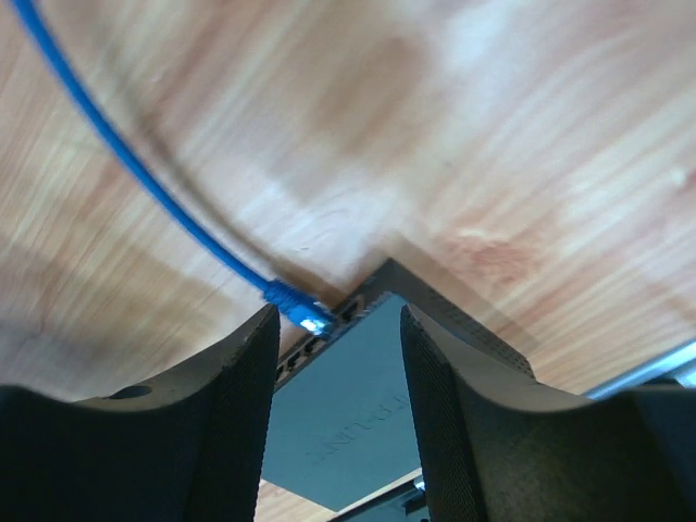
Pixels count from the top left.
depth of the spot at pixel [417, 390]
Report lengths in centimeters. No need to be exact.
12 centimeters from the camera.
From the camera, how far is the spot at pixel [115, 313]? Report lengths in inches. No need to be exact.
The spot at pixel [115, 313] sits about 9 inches away.
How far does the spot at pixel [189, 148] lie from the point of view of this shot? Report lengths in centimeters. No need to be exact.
It's about 16 centimeters away.
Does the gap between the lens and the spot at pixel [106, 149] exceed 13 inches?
No
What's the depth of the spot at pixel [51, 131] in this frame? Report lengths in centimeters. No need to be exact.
Maybe 16 centimeters.
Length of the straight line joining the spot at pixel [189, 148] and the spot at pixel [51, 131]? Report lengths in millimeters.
approx 54 millimeters
